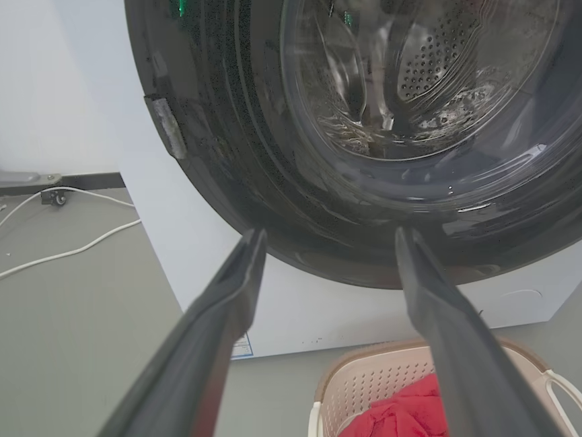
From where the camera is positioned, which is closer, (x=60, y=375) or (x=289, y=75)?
(x=289, y=75)

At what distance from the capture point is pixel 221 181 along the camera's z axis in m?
0.295

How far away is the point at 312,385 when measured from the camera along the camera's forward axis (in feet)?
1.760

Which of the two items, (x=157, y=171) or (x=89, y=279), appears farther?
(x=89, y=279)

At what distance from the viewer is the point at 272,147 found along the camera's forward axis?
0.293 meters

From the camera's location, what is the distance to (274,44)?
0.252 meters

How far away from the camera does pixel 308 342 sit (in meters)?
0.535

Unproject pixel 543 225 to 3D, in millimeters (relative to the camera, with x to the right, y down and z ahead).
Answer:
(282, 8, 332)

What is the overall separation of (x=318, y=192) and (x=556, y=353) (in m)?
0.555

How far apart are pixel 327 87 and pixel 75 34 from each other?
0.642ft

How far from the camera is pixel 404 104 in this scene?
0.335 meters

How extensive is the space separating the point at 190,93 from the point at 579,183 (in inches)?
15.07

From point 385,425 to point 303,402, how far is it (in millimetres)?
143

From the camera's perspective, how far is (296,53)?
26.9cm

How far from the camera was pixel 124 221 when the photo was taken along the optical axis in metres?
0.936

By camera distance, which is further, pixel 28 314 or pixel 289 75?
pixel 28 314

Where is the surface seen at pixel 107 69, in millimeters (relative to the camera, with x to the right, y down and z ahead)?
(-138, -112, 263)
